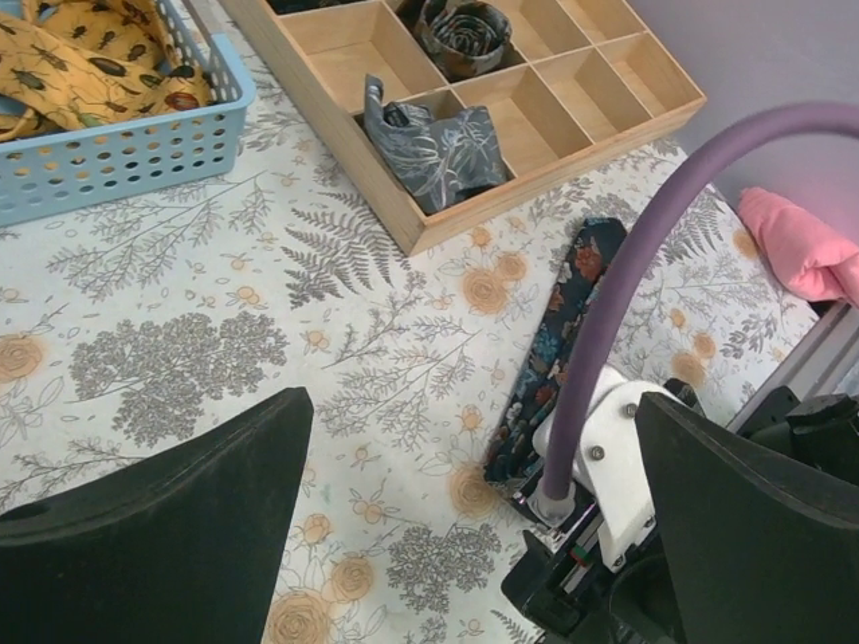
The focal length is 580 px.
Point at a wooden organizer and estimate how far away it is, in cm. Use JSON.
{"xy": [589, 90], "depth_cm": 66.9}
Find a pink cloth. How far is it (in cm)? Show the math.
Pixel: (819, 267)
Endpoints: (788, 288), (830, 227)
Apparent size = sqrt((830 - 788)**2 + (288 - 227)**2) = 74 px
Physical size ~ 7.9 cm
Distance = focal length * physical size / apparent size = 580 * 7.9 / 74 = 61.9 cm
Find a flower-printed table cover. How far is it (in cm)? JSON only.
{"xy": [120, 318], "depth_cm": 38.1}
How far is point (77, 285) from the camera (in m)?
0.379
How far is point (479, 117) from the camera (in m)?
0.487
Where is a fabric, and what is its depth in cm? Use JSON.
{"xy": [440, 154], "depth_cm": 43.5}
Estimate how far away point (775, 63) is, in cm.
65.6
